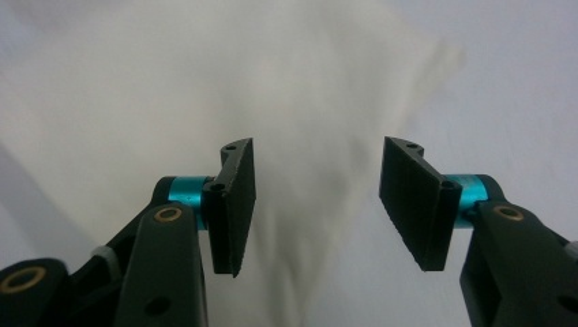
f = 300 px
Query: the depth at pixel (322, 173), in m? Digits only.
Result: 0.161
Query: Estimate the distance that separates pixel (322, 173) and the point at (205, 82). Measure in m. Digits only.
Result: 0.087
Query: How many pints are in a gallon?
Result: There are 8 pints in a gallon.
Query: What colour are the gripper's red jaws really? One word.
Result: Black
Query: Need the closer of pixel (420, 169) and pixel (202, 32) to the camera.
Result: pixel (420, 169)
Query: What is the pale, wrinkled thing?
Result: A cloth
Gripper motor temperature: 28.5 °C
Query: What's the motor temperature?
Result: The gripper motor temperature is 28.5 °C.
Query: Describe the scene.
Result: A black gripper with two open jaws reaches in from the bottom of the view. Beyond it, a pale, slightly wrinkled cloth lies on a light surface. The background is a little blurry.
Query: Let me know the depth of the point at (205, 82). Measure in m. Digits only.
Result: 0.174
